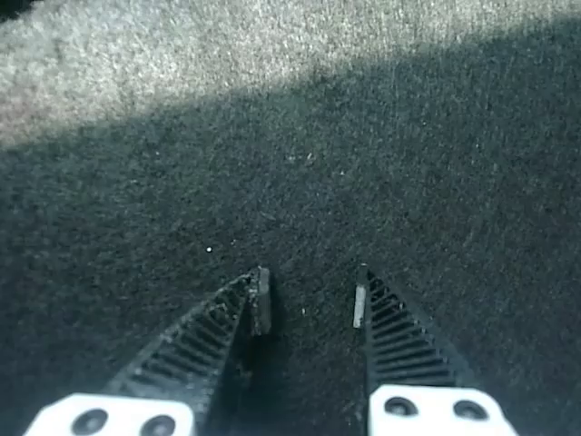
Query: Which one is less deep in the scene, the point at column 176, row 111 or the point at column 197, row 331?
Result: point at column 197, row 331
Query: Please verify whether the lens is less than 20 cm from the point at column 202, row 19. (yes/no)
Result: Yes.
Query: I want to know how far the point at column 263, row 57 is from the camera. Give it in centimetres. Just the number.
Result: 13.8
